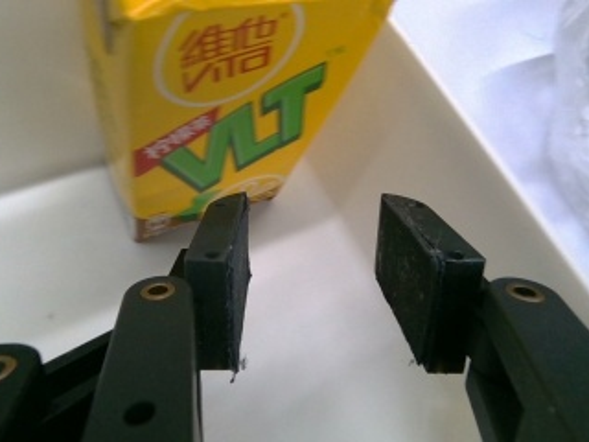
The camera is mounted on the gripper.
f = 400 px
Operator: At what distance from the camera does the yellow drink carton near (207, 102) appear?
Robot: Depth: 3.7 inches.
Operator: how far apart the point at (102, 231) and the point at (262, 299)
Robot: Approximately 2.7 inches.
